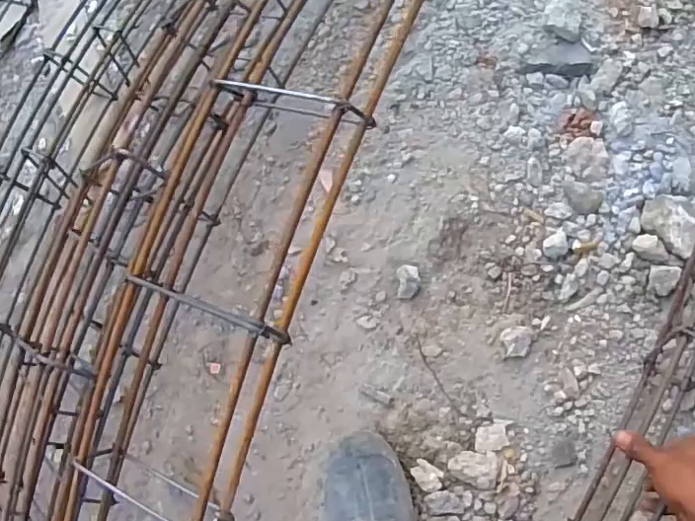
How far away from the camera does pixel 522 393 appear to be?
2.123 ft

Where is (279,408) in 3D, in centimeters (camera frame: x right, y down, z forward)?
(-8.5, 17.7, 71.8)

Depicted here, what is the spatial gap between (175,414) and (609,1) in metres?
0.802

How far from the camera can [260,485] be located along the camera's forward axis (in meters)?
0.696

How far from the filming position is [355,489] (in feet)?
1.981

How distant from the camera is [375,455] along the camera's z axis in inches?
23.81

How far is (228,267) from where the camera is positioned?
778 mm

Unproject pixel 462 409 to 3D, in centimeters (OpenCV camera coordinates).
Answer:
(12.8, 16.7, 65.7)

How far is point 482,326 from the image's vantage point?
26.59 inches

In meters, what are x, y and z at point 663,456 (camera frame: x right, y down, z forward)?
(0.258, 0.157, 0.430)

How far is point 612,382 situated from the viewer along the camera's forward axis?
62.2 centimetres

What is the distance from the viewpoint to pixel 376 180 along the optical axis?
0.759 metres

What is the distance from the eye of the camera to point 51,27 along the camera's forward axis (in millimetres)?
947

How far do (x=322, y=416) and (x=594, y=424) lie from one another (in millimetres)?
316
